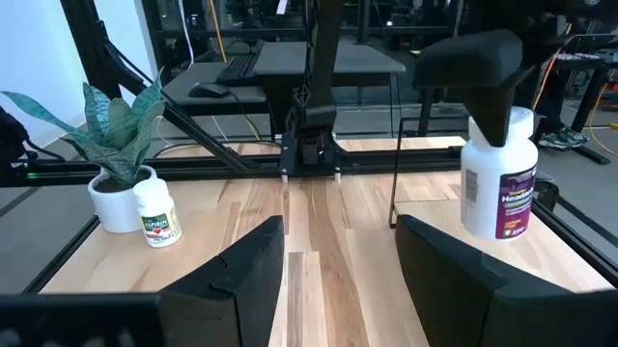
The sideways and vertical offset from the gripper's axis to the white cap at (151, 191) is 238 millimetres to the left and 117 millimetres down.
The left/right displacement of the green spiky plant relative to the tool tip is 298 millimetres to the left.
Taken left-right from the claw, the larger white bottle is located 173 millimetres to the right.
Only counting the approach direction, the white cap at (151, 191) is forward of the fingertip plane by 298 millimetres.
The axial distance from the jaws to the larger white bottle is 198 millimetres.
